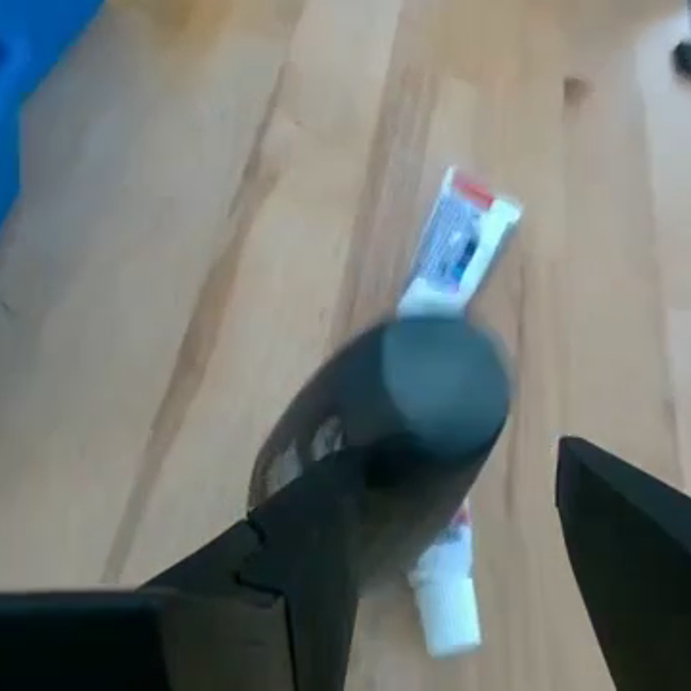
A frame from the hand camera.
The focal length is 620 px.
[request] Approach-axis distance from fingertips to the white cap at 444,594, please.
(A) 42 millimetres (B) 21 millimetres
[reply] (A) 42 millimetres
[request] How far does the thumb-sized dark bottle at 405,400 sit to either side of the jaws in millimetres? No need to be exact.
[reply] Left: 9 millimetres
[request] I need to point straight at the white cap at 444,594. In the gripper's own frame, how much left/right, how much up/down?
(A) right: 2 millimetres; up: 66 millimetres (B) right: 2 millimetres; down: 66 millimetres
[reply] (B) right: 2 millimetres; down: 66 millimetres
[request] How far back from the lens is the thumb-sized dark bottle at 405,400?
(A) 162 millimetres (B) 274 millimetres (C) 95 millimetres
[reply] (C) 95 millimetres
